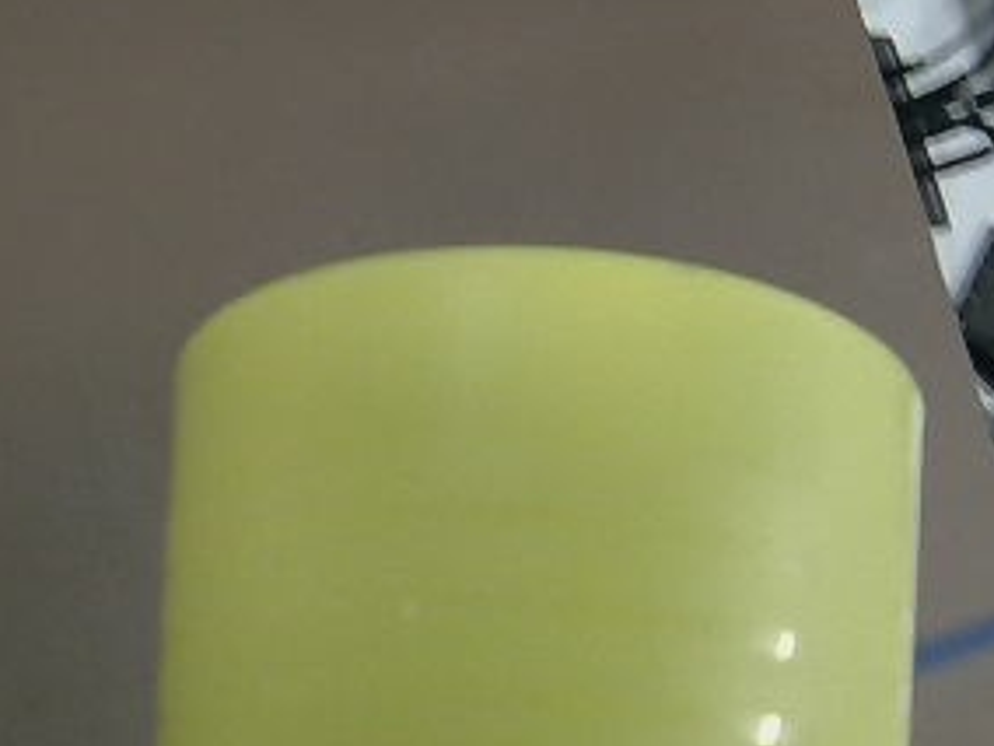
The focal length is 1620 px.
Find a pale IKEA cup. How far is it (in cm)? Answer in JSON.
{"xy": [537, 688], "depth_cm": 11.6}
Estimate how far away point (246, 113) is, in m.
0.471
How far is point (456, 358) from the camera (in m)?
0.122
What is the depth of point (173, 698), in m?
0.137
